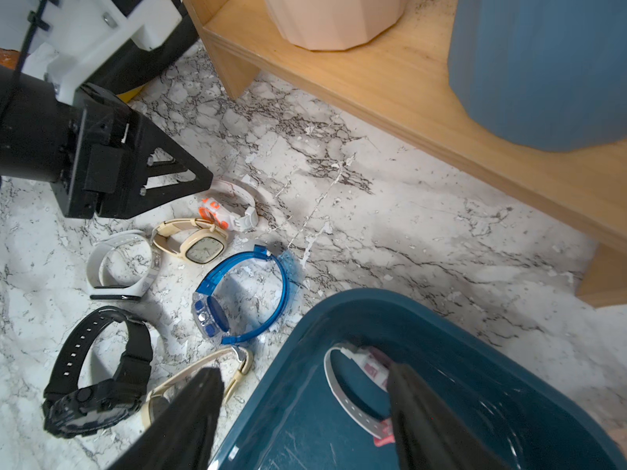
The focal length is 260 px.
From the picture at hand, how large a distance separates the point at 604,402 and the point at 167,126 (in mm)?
431

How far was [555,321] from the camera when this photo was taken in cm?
19.7

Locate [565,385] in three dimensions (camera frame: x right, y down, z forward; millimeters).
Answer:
(163, 91, 184)

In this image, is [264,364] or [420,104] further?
[264,364]

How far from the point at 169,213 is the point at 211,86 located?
15.5 centimetres

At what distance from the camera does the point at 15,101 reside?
4.63 inches

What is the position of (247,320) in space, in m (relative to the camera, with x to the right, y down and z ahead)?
(-0.056, 0.067, 0.219)

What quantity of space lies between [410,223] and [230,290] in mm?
165

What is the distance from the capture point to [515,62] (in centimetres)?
11.8

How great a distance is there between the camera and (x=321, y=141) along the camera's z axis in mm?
266

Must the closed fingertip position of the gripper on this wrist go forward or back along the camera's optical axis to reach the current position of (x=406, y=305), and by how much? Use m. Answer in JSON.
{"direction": "forward", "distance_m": 0.048}

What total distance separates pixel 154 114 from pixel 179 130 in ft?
0.150

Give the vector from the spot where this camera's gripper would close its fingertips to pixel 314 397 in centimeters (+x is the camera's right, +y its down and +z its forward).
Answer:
(0.7, 6.0, 9.7)

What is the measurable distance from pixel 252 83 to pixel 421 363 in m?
0.309

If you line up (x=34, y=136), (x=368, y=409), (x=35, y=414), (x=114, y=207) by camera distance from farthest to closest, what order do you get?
(x=35, y=414) > (x=368, y=409) > (x=114, y=207) > (x=34, y=136)

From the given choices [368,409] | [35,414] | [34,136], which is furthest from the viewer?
[35,414]

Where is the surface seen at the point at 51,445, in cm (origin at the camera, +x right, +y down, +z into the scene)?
(-21.5, 16.1, 20.2)

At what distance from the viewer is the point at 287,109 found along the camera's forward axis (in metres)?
0.283

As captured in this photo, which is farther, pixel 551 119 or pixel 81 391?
pixel 81 391

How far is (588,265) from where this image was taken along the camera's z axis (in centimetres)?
20.5

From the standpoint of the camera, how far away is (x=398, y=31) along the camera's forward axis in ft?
0.637

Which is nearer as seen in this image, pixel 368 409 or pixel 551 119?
pixel 551 119

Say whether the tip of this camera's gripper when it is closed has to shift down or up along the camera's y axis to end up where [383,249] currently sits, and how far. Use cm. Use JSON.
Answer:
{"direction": "up", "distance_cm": 3.9}

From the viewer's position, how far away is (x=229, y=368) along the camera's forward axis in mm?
209

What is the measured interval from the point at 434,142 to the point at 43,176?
0.745 feet

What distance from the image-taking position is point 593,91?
11.0 centimetres

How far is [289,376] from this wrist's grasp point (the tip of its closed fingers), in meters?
0.083
